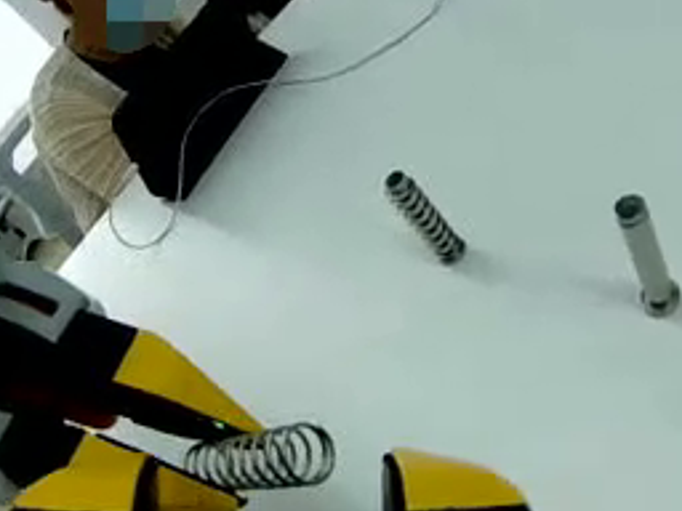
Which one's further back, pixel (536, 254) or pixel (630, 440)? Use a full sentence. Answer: Of pixel (536, 254) and pixel (630, 440), the more distant from the viewpoint is pixel (536, 254).
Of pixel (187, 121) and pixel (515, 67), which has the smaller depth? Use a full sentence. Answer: For pixel (187, 121) versus pixel (515, 67), closer to the camera is pixel (515, 67).
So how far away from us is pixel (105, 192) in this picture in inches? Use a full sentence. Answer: The distance from the camera to pixel (105, 192) comes out to 29 inches.
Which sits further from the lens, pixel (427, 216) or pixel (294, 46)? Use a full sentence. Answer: As for pixel (294, 46) and pixel (427, 216), the farther away is pixel (294, 46).
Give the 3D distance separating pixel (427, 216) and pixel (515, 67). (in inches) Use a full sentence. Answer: In the real scene, pixel (427, 216) and pixel (515, 67) are separated by 6 inches, point to point.
